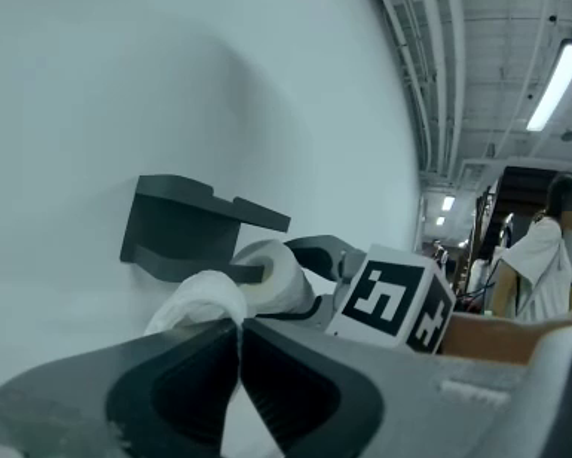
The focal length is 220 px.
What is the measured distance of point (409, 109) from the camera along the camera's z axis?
6.757 ft

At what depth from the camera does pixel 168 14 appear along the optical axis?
0.583 ft

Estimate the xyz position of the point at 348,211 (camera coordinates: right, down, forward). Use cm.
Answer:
(20.7, -5.4, 76.1)

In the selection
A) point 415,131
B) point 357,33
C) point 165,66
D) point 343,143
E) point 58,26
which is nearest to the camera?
point 58,26

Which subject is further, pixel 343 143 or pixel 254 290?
pixel 343 143

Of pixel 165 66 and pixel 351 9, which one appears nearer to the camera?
pixel 165 66

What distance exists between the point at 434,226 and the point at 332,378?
610.4 cm

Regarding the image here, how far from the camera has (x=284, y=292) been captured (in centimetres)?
23.4

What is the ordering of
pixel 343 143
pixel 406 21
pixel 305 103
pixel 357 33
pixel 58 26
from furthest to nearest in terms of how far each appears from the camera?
pixel 406 21 → pixel 357 33 → pixel 343 143 → pixel 305 103 → pixel 58 26

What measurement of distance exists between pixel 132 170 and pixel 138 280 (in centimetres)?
12.7

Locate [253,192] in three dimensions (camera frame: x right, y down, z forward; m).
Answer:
(-0.051, -0.058, 0.357)

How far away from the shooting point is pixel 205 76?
0.243 metres

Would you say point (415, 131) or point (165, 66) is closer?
point (165, 66)

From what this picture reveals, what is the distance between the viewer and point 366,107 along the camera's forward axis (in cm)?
84.0

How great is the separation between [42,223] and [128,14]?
9.75 inches

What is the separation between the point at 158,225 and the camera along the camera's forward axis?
0.747 ft

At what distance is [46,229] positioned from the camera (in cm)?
13.2

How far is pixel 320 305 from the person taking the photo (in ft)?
0.724

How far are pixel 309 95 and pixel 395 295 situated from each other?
464 millimetres

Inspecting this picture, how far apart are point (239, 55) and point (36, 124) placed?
0.973 feet

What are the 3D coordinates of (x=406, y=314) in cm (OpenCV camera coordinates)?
(7.5, 5.3, 13.6)

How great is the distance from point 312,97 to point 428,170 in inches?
148.28

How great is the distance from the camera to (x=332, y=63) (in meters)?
0.553
